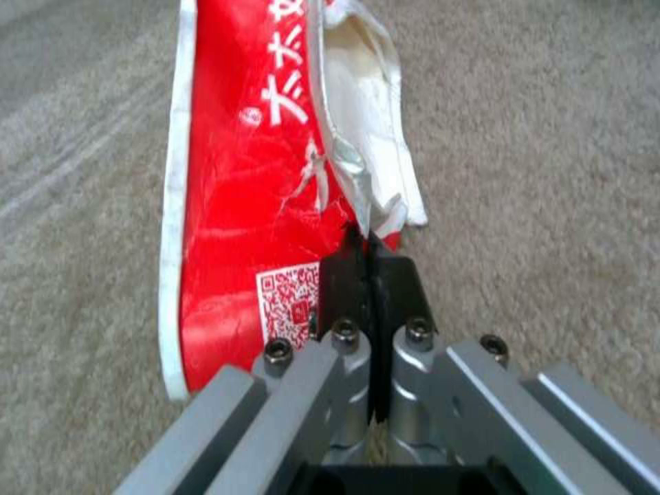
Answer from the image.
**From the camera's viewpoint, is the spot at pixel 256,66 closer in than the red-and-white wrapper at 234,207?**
No.

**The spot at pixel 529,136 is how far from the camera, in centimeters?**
16.1 cm.

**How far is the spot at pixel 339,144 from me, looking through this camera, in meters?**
0.128 m.

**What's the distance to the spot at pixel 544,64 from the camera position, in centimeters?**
18.0 cm.

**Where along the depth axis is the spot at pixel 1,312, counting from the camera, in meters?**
0.161 m.

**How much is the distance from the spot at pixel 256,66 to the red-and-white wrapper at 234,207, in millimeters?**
58 mm.

